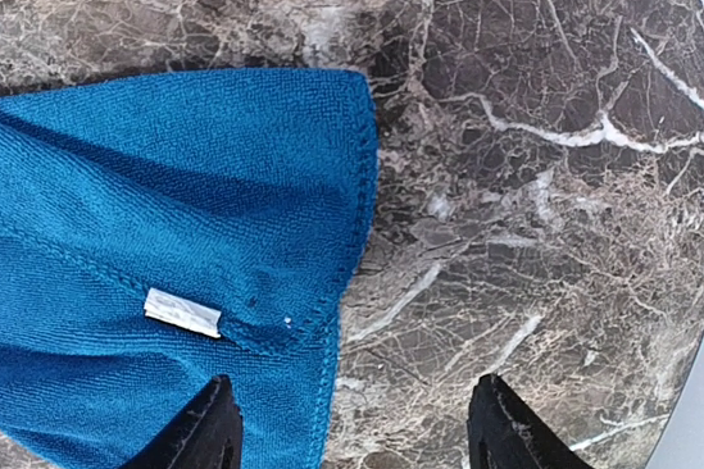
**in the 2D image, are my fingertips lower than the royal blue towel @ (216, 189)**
Yes.

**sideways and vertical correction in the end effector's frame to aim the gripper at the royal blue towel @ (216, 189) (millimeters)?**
Move the gripper 41 millimeters left and 30 millimeters up.

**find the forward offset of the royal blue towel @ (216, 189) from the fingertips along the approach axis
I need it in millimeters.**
Approx. 49 millimeters.

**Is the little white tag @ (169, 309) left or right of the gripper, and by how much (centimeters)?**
5.7 centimeters left or so.

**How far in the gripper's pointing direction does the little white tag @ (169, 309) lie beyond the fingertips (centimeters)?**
Something like 3.1 centimeters.

